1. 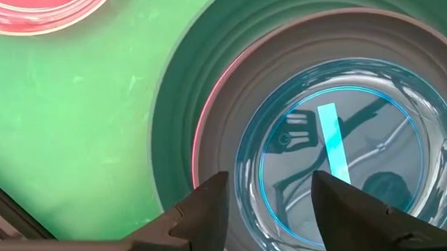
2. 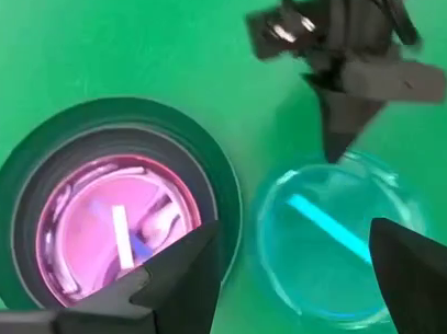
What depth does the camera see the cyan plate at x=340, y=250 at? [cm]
35 cm
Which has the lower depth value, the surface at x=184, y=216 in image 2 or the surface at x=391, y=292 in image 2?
The surface at x=391, y=292 in image 2
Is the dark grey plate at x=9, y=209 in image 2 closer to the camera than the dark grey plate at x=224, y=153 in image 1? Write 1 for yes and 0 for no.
0
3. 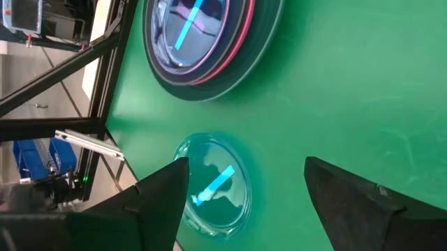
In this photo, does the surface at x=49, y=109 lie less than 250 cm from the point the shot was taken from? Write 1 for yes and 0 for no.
0
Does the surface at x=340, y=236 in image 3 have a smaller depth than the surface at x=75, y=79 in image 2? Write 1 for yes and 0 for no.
1
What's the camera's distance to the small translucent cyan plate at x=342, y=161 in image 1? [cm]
18 cm
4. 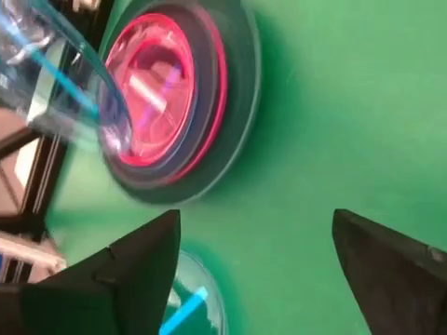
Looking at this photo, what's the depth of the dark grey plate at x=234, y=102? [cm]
27 cm
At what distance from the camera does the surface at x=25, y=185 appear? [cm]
56 cm
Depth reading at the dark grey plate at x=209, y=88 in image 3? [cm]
29 cm
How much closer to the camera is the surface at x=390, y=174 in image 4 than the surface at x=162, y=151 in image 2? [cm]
14 cm
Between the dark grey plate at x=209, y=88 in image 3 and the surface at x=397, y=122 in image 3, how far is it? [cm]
20 cm
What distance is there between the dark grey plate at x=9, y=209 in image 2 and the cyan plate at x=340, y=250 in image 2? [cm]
33 cm
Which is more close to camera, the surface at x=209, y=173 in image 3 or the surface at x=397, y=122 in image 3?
The surface at x=397, y=122 in image 3
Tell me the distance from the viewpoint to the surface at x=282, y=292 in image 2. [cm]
34 cm
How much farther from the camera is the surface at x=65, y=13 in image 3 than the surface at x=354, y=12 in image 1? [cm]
185 cm
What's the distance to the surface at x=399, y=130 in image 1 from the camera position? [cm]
17 cm
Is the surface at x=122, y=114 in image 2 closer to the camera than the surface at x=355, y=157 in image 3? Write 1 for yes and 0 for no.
0
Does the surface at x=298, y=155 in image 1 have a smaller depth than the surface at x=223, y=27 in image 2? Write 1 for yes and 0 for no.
1
